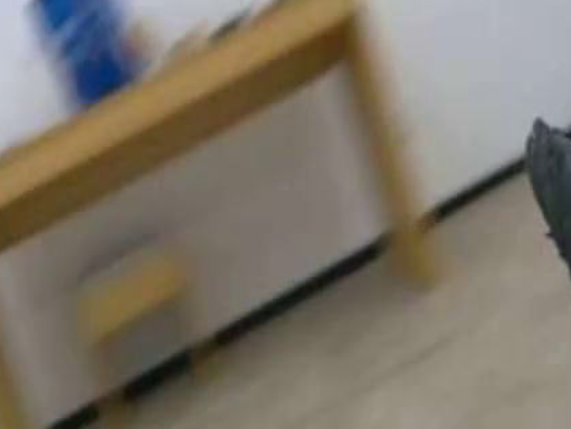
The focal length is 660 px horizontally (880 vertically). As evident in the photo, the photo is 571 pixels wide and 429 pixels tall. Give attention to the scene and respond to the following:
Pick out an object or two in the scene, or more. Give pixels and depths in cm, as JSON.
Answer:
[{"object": "wooden table", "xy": [194, 91], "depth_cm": 192.1}]

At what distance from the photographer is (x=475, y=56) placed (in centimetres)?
246.7

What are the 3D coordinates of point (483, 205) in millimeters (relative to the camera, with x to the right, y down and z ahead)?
(691, -30, 2444)

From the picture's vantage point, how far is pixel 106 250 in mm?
2317

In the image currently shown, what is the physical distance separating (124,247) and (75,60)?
630mm

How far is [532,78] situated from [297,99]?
0.861m

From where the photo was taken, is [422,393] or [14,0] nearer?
[422,393]

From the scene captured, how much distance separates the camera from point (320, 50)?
2.263 meters

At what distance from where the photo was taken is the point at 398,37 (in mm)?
2407

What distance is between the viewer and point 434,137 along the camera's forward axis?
2461 mm

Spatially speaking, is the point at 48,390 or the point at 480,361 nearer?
the point at 480,361

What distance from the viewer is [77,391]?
91.59 inches

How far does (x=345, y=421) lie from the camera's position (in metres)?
1.650

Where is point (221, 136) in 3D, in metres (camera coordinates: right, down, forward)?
(-0.235, -0.215, 2.372)

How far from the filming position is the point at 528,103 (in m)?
2.505

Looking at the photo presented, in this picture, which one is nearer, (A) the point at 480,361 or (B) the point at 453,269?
(A) the point at 480,361

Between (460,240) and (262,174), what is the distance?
2.276 feet

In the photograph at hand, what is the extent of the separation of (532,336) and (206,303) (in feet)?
3.786
